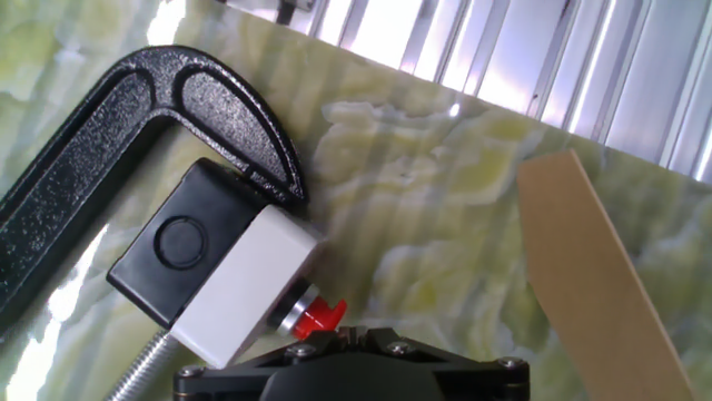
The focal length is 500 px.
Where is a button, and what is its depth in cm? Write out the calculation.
Position in the image: (181, 234)
Edges: (180, 217), (180, 269)
Apparent size = 269 − 217 = 52 px
Physical size ≈ 2.3 cm
Distance = focal length × physical size ÷ apparent size = 500 × 2.3 ÷ 52 = 22.1 cm
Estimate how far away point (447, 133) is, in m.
0.296
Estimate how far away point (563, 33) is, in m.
0.300
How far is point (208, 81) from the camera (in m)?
0.281
